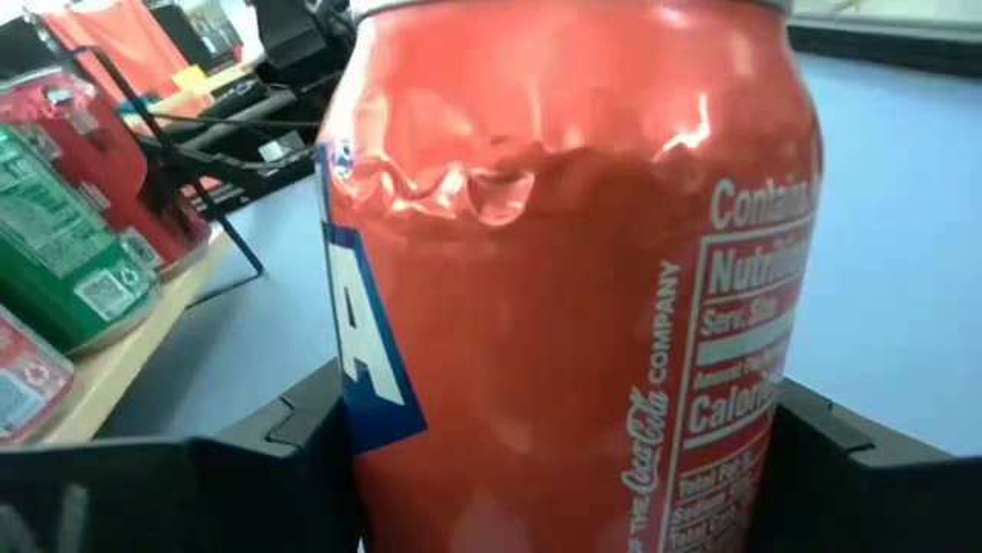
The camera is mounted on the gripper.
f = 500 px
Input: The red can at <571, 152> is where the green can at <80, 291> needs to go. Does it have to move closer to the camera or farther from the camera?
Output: Closer.
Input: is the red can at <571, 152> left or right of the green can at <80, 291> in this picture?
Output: Right.
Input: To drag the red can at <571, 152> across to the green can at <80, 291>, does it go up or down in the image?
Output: Down.
